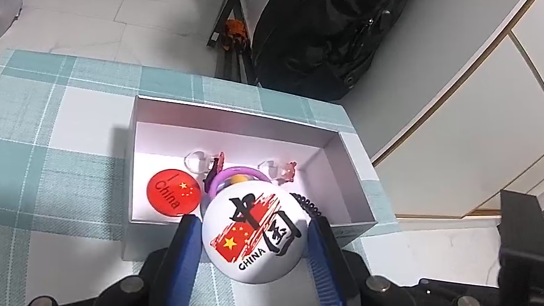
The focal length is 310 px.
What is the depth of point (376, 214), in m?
0.327
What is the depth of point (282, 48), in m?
0.568
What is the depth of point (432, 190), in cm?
73.9
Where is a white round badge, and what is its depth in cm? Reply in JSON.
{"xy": [254, 225], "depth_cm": 11.8}
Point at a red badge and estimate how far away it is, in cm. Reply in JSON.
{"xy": [173, 191], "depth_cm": 23.4}
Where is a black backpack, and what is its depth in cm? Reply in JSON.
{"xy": [328, 14], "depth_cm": 47.4}
